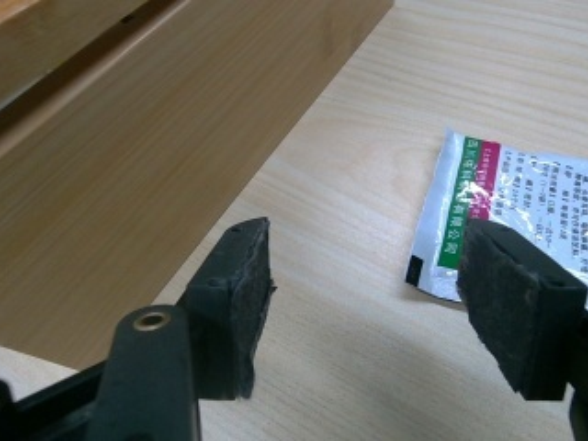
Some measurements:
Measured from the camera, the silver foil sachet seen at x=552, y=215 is 13.0 centimeters away.
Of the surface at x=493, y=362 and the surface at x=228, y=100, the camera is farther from the surface at x=228, y=100.
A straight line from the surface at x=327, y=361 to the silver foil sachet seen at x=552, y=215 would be 9.1 centimeters long.
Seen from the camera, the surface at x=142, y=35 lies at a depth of 10.3 centimeters.
